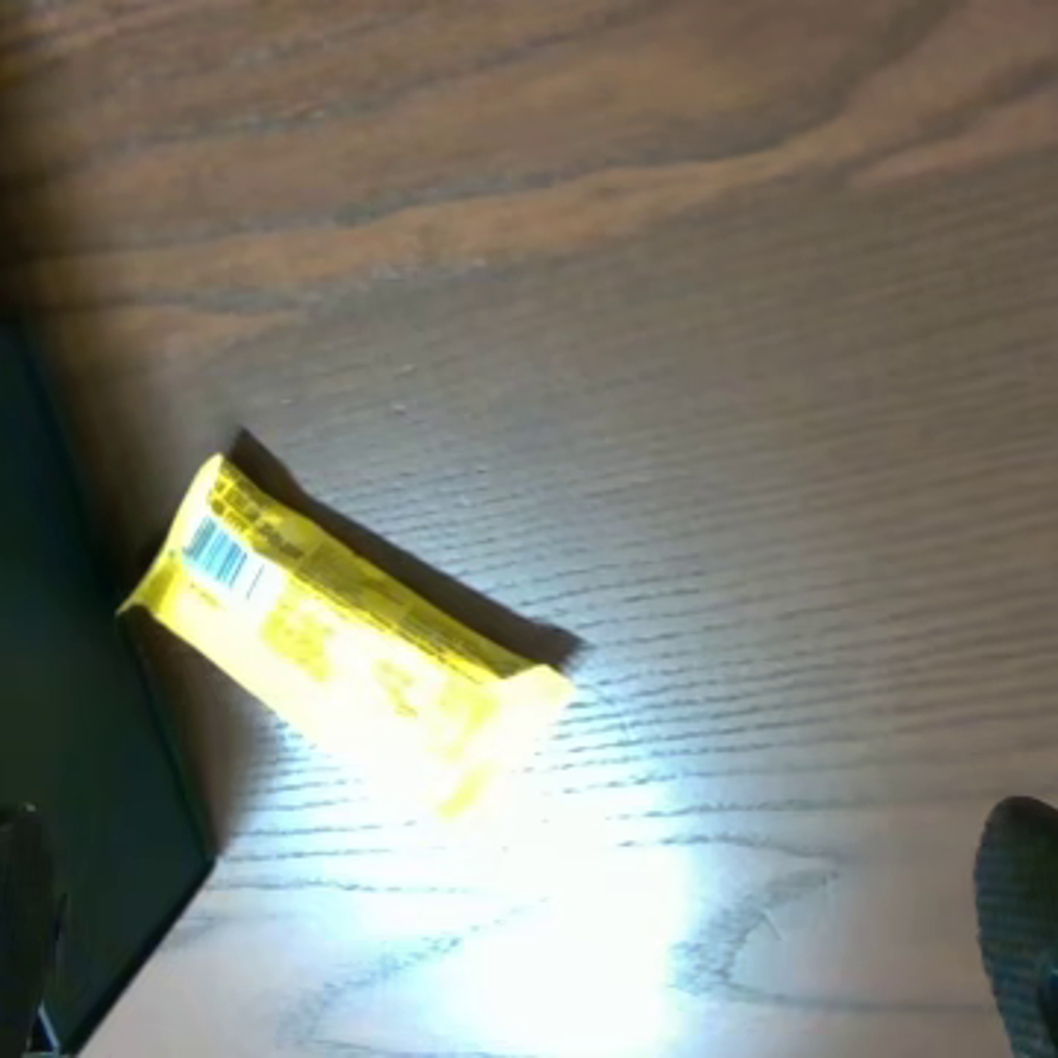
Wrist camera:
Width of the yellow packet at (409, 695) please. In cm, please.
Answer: ~5.1 cm
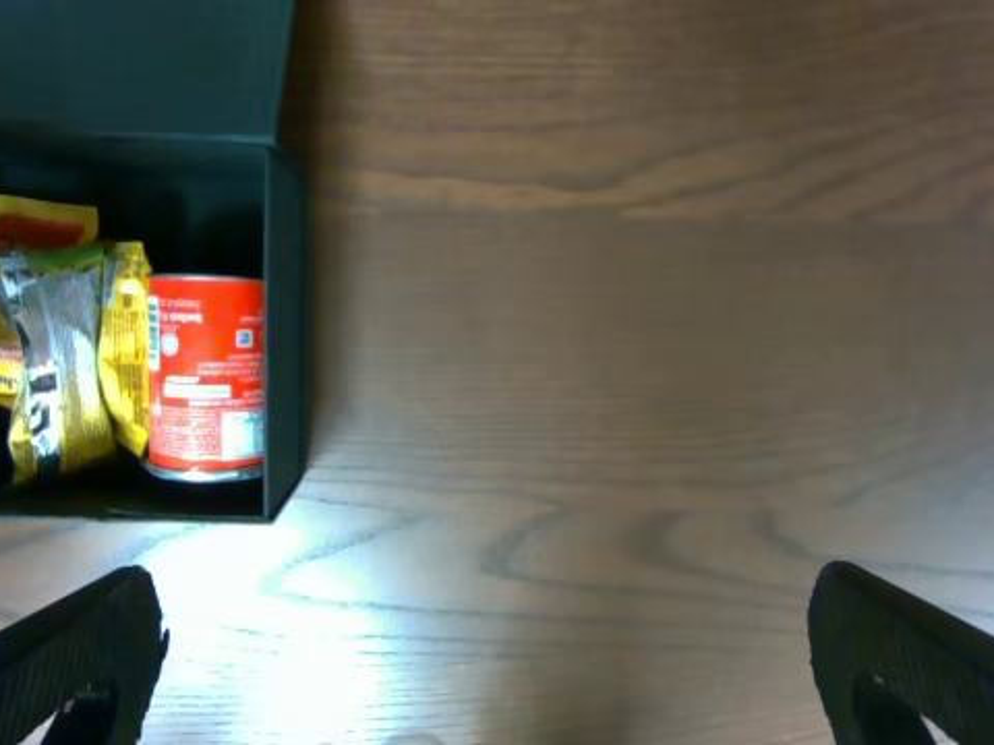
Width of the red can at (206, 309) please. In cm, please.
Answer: ~5.2 cm
